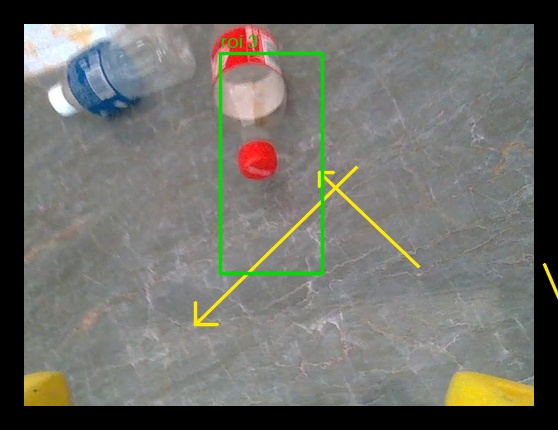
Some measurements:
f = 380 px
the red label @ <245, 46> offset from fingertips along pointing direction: 0.278 m
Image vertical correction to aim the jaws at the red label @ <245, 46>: up
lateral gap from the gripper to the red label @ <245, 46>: left 0.010 m
